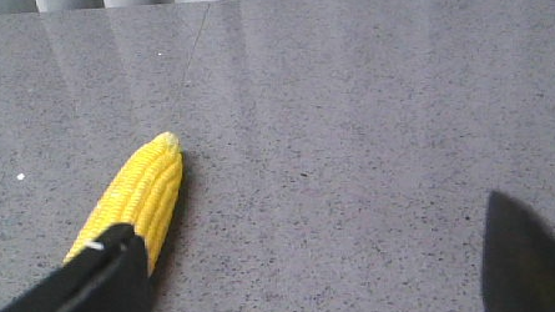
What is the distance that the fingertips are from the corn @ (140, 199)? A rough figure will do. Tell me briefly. Approximately 31 centimetres.
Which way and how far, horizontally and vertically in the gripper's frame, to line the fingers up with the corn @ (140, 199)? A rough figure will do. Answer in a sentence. You'd move 11 centimetres left and 13 centimetres down.
